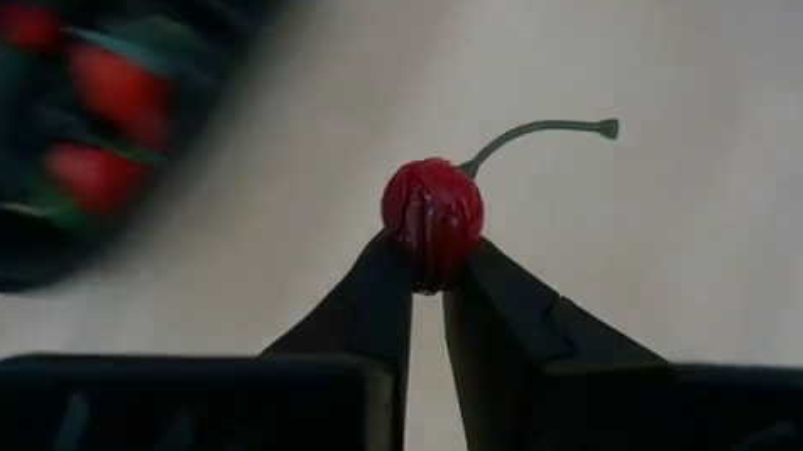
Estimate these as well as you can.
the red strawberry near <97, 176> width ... 22 mm
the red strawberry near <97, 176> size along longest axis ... 38 mm
